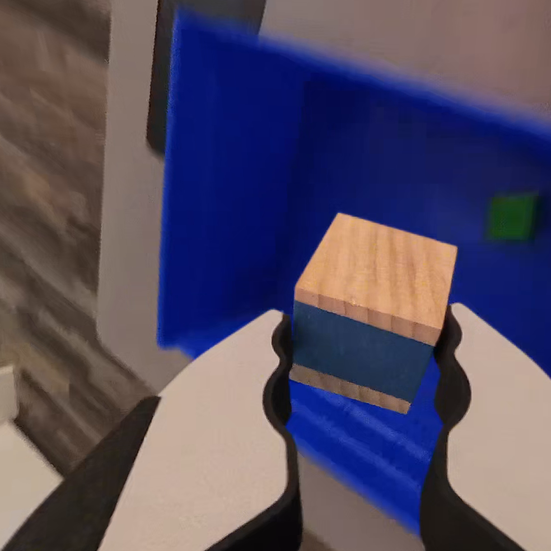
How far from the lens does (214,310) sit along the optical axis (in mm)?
381

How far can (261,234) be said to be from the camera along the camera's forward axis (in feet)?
1.25

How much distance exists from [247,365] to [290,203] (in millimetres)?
288

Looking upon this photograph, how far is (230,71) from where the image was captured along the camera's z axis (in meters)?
0.31

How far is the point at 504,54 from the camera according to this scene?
0.26m

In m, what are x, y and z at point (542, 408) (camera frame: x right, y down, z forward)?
(0.053, 0.026, 0.078)

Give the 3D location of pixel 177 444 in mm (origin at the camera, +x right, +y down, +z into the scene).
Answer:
(-17, 31, 82)

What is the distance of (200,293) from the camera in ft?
1.19

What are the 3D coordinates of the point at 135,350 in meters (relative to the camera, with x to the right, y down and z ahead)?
(-0.163, 0.099, 0.589)

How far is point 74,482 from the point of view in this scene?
0.253 feet

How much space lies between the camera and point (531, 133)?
0.565 feet

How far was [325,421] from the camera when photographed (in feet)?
0.98

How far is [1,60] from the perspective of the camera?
7.348 feet
